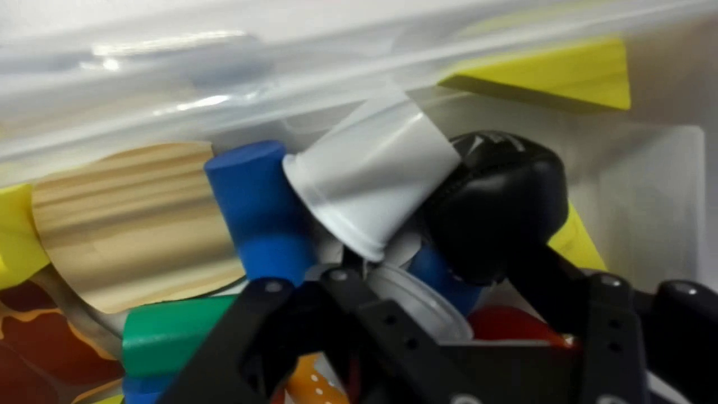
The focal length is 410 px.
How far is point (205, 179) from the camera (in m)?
0.165
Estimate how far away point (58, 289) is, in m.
0.171
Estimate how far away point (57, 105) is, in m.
0.151
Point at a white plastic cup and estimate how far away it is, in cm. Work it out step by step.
Position in the image: (373, 168)
Edges: (318, 221), (430, 119)
Span in the image = sqrt((430 - 318)^2 + (221 - 119)^2) = 151 px
True span ≈ 4.9 cm
Distance from the camera = focal length * true span / span in the image = 410 * 4.9 / 151 = 13.3 cm
